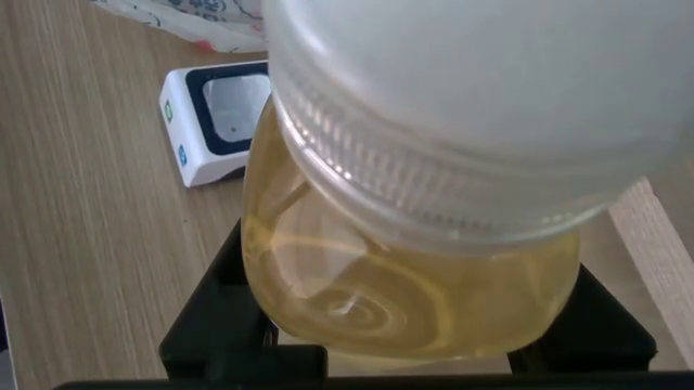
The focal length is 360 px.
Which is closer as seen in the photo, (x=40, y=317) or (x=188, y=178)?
(x=40, y=317)

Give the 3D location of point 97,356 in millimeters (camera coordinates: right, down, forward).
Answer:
(-186, 121, 259)

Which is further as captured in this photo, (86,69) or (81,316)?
(86,69)

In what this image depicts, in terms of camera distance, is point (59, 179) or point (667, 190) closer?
point (667, 190)

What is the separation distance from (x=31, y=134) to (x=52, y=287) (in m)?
0.13

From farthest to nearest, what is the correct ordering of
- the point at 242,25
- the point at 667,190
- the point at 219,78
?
the point at 242,25
the point at 219,78
the point at 667,190

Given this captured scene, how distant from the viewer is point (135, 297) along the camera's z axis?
0.28 meters

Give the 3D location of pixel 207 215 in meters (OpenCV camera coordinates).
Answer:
(-0.132, 0.020, 0.335)

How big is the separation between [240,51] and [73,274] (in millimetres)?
272

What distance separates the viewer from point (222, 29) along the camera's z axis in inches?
13.98

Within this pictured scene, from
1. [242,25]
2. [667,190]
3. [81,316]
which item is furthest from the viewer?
[242,25]

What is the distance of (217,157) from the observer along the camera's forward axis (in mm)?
296

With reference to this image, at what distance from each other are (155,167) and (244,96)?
105 mm

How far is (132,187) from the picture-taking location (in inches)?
12.21

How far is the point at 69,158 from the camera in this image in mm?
293

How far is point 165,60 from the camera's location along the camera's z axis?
36.6 centimetres

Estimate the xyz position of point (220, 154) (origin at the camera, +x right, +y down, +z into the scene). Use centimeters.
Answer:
(-10.6, -3.3, 29.8)

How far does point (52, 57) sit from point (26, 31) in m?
0.03

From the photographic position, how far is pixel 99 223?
0.29 metres

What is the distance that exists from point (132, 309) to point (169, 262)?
4.5cm

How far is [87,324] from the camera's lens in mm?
263

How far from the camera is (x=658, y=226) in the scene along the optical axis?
0.20 meters
